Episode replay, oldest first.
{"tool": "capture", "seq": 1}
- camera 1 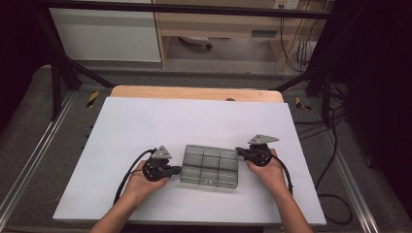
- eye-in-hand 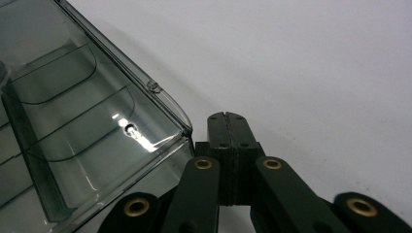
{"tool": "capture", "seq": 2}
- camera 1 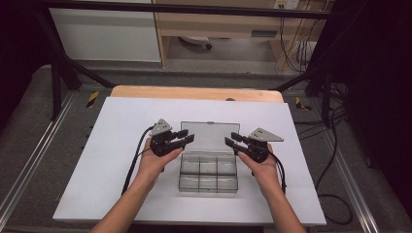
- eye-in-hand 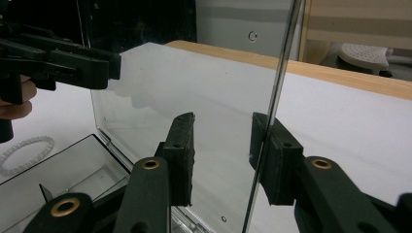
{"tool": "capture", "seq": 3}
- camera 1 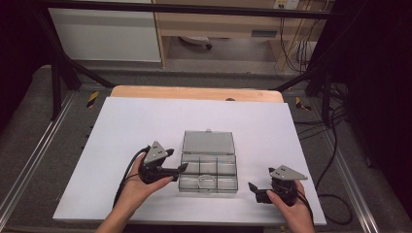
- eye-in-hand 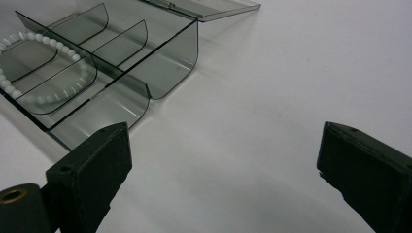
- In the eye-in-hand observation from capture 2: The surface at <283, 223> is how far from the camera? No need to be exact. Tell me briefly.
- About 162 millimeters from the camera.
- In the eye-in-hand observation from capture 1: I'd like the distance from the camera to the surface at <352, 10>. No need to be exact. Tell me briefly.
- Looks like 192 millimeters.
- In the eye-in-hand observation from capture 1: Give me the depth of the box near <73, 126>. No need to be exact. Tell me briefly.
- About 136 millimeters from the camera.
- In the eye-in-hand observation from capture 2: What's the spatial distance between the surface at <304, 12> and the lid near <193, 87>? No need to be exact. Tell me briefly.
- Looks like 1407 millimeters.
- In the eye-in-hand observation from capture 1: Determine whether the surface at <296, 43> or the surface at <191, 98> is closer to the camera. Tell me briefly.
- The surface at <191, 98> is nearer.
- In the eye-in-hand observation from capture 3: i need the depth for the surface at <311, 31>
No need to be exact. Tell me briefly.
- 220 millimeters or so.
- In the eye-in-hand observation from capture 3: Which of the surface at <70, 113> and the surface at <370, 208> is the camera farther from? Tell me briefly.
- The surface at <70, 113>, it's more distant.
